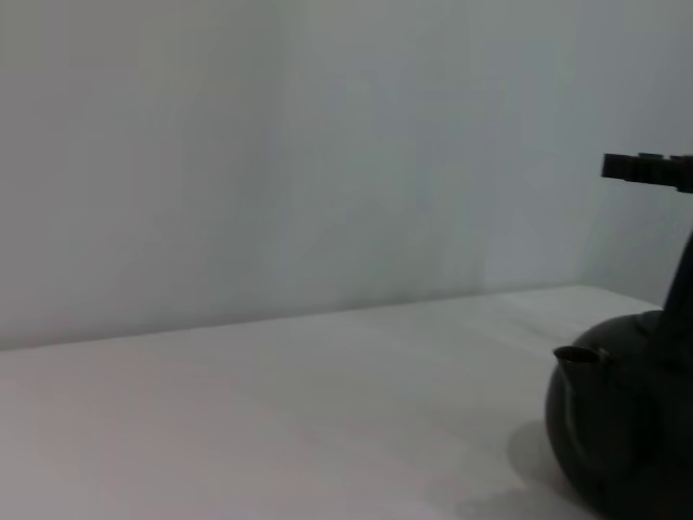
[INFO] measured depth of the surface at x=271, y=374: 45.2 centimetres
[INFO] distance from camera to the bare pale grey wall @ x=325, y=140: 52.5 centimetres
[INFO] the surface at x=575, y=274 observed depth: 75.3 centimetres
[INFO] measured depth of the surface at x=461, y=180: 61.7 centimetres
[INFO] est. distance the surface at x=64, y=282 to the bare pale grey wall @ x=325, y=140: 22.0 centimetres
[INFO] the surface at x=77, y=335 depth from viewpoint: 46.3 centimetres
[INFO] 3D dist the surface at x=271, y=374 to the surface at x=575, y=274: 44.0 centimetres
